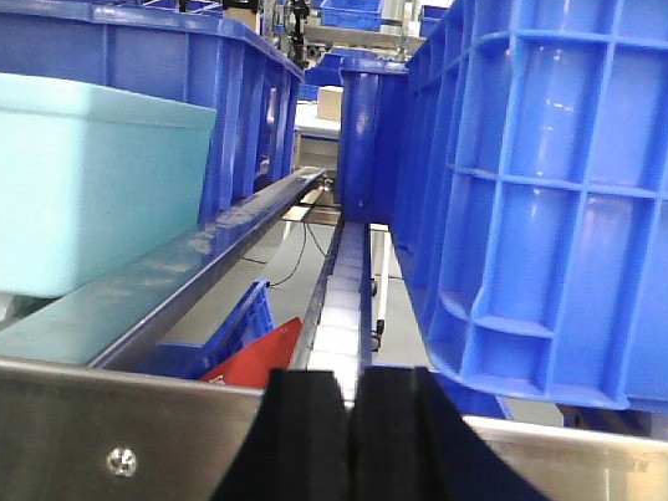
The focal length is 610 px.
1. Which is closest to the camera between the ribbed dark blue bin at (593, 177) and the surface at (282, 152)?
ribbed dark blue bin at (593, 177)
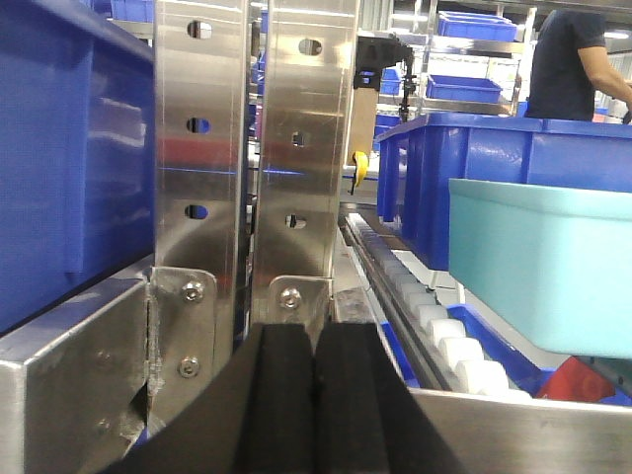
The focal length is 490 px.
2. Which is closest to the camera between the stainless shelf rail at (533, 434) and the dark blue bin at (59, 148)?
stainless shelf rail
